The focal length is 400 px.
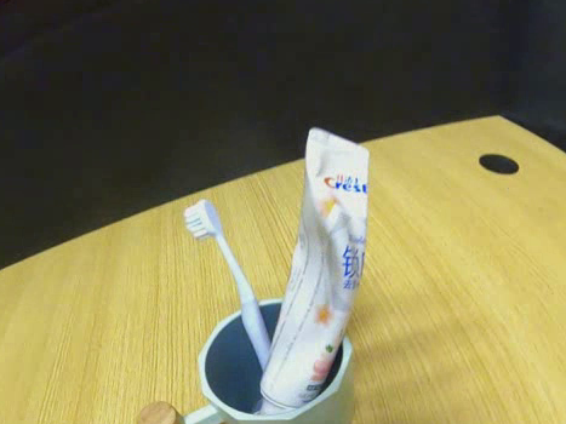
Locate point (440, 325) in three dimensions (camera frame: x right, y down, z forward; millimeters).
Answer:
(130, 87, 277)

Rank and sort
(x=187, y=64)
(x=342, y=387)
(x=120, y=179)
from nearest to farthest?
(x=342, y=387) → (x=187, y=64) → (x=120, y=179)

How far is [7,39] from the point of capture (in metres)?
0.291

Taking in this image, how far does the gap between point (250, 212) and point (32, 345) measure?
30.4 centimetres

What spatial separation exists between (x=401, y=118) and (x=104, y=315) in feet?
1.570

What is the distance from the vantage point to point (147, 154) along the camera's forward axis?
454mm

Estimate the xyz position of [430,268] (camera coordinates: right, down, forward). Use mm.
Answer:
(135, 47, 330)

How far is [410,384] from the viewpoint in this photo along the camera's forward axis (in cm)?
23.9

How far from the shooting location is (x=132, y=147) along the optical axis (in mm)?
440

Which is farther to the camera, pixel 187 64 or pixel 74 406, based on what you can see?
pixel 187 64

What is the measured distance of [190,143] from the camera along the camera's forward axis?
1.519 feet

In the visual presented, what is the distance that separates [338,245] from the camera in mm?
153

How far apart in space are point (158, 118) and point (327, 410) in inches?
15.14

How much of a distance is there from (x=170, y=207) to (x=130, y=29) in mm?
273

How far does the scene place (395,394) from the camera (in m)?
0.234

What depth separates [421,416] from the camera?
216 mm

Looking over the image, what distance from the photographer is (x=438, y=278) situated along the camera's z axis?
0.319 m

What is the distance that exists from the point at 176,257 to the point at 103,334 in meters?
0.127

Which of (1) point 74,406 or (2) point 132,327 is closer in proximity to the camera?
(1) point 74,406

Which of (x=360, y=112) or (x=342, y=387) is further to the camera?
(x=360, y=112)

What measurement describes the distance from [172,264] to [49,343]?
0.168 m

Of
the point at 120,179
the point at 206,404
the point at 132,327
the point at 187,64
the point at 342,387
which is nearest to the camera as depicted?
the point at 342,387

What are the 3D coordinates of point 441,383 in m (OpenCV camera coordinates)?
(0.122, 0.120, 0.234)
